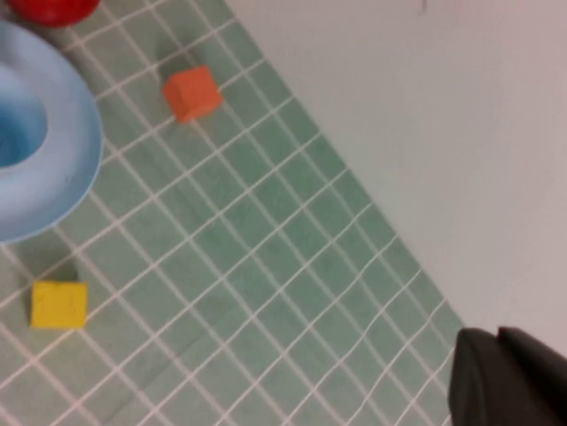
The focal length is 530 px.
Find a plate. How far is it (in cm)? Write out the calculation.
Position in the image: (62, 169)
Edge pixels: (51, 47), (51, 226)
Size in pixels = 226 - 47 = 179 px
Actual size ≈ 15.0 cm
Distance from the camera = focal length × actual size / size in pixels = 530 × 15.0 / 179 = 44.4 cm
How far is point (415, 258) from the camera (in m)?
0.640
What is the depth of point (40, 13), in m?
0.431
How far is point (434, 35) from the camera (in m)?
0.443
